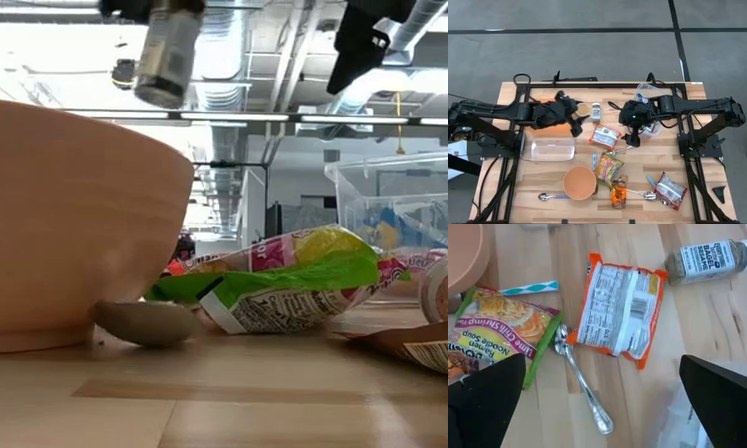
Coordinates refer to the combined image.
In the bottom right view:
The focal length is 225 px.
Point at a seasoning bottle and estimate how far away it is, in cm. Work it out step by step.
Position in the image: (710, 261)
Edges: (709, 243), (714, 279)
Apparent size = √((714 − 709)² + (279 − 243)²) = 36 px
Physical size ≈ 4.9 cm
Depth = focal length × physical size ÷ apparent size = 225 × 4.9 ÷ 36 = 30.6 cm
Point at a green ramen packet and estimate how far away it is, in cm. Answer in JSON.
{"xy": [500, 334], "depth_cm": 29.4}
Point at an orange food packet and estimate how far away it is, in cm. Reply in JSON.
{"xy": [617, 309], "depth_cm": 30.1}
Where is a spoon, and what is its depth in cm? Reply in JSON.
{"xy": [583, 380], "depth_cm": 32.1}
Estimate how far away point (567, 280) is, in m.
0.349
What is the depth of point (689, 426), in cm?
25.7
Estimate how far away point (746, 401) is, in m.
0.069
